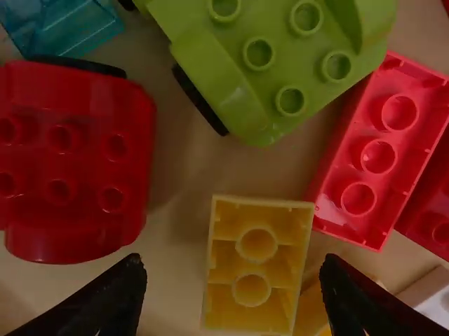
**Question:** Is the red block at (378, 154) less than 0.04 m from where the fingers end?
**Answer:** no

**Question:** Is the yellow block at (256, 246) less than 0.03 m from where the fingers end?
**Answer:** yes

